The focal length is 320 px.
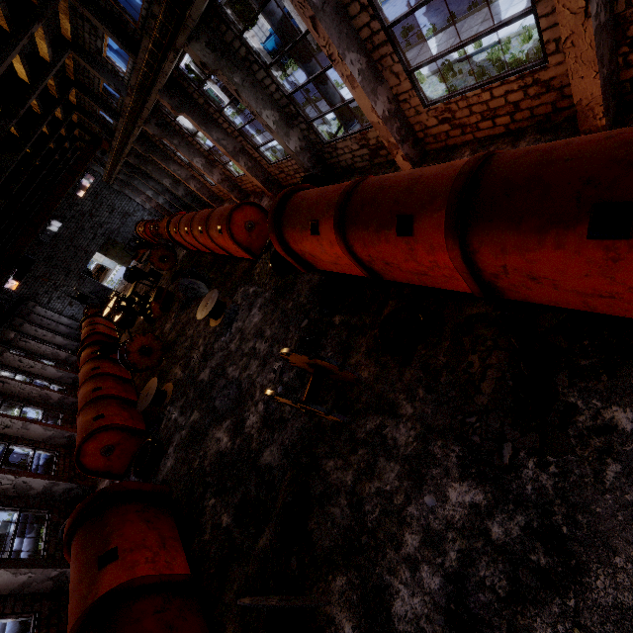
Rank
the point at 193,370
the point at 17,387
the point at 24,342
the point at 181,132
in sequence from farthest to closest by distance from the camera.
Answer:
the point at 24,342 → the point at 17,387 → the point at 181,132 → the point at 193,370

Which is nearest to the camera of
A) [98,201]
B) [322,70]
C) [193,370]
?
[322,70]

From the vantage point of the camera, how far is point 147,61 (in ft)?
37.1

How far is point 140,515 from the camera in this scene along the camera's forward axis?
8.84 metres

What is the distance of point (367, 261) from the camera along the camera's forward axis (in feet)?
25.5

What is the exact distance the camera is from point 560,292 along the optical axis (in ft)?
15.9

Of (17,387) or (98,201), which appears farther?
(98,201)

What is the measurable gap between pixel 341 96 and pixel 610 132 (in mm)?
9589

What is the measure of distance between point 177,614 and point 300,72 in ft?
123

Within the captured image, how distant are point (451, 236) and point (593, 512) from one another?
4185 mm

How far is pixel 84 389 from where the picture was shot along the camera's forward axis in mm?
16047

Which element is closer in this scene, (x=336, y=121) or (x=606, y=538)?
(x=606, y=538)

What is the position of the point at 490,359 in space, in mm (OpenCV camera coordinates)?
(2999, 743, 5469)

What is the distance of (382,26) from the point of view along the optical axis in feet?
23.6

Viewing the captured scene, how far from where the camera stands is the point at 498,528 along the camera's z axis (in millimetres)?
4480

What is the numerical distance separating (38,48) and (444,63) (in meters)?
16.9

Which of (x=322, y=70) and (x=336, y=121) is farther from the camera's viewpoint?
(x=336, y=121)

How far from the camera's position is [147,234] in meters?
33.8

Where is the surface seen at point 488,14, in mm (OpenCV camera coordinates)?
(6578, -11583, 12133)

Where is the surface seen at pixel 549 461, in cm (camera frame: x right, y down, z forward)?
(330, 205, 448)

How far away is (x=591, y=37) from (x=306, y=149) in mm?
8991

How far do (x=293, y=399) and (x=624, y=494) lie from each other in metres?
4.70

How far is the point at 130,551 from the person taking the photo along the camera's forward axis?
302 inches
